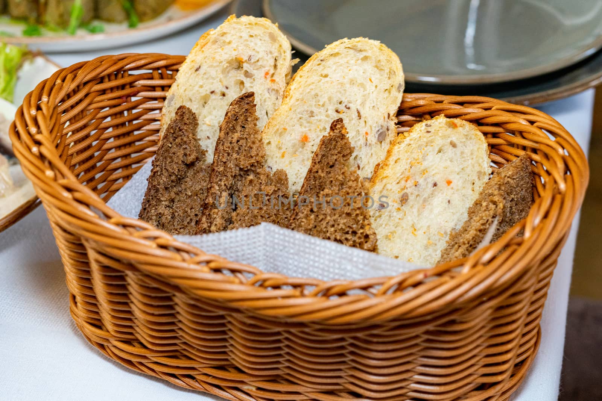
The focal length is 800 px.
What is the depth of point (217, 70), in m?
0.473
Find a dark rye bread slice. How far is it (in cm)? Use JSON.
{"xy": [242, 176], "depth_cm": 44.3}
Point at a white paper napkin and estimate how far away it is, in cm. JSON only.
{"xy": [272, 245], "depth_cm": 36.4}
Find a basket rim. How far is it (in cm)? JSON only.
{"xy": [275, 285], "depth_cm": 34.1}
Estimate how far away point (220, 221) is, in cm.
42.2
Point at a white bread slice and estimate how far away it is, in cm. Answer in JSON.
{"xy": [333, 98], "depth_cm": 45.1}
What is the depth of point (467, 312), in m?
0.342
